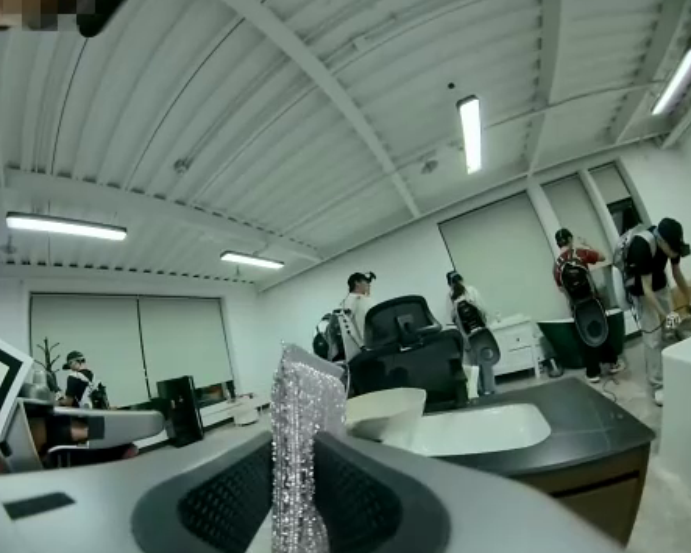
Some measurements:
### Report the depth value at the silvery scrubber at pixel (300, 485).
0.078 m

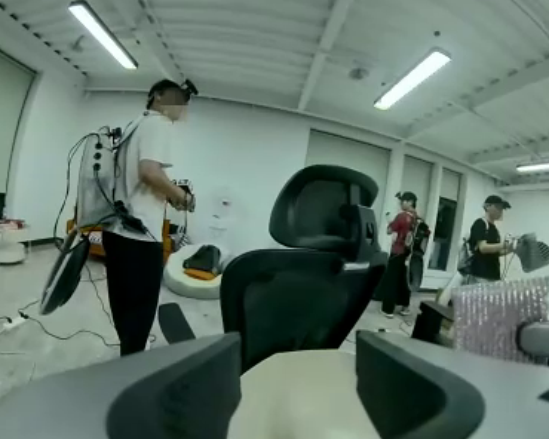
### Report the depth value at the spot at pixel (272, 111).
3.411 m

